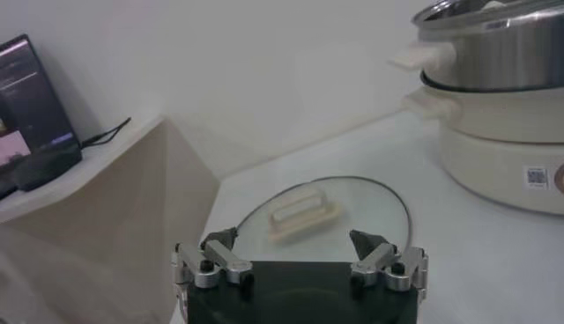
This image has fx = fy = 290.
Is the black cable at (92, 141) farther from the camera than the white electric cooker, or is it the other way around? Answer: black cable
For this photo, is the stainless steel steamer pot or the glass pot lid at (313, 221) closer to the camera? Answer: stainless steel steamer pot
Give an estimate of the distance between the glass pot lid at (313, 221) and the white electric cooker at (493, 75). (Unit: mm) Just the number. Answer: 254
